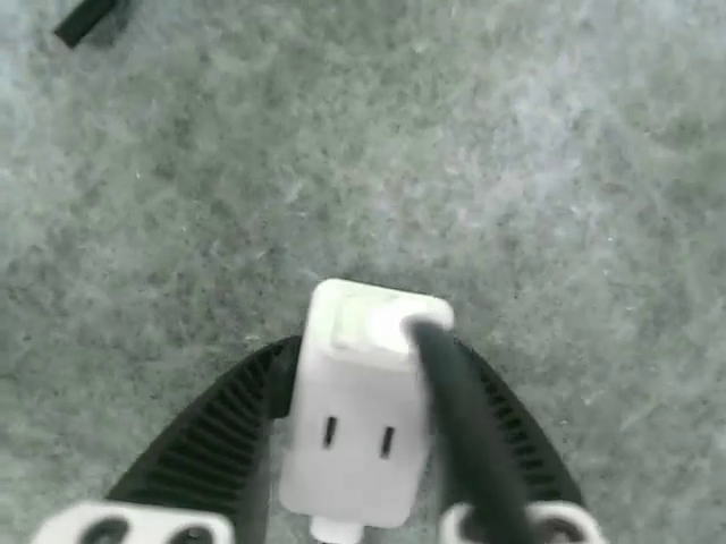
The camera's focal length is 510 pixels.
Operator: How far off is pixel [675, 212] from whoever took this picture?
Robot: approx. 0.120 m
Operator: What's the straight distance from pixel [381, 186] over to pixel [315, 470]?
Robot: approx. 0.067 m
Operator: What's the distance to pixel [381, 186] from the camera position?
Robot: approx. 0.123 m
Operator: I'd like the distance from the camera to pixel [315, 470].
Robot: approx. 0.113 m
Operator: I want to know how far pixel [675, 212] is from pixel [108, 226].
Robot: approx. 0.135 m
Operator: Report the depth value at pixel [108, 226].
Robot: approx. 0.125 m
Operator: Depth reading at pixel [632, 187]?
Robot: approx. 0.120 m
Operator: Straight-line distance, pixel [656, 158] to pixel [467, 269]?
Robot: approx. 0.050 m
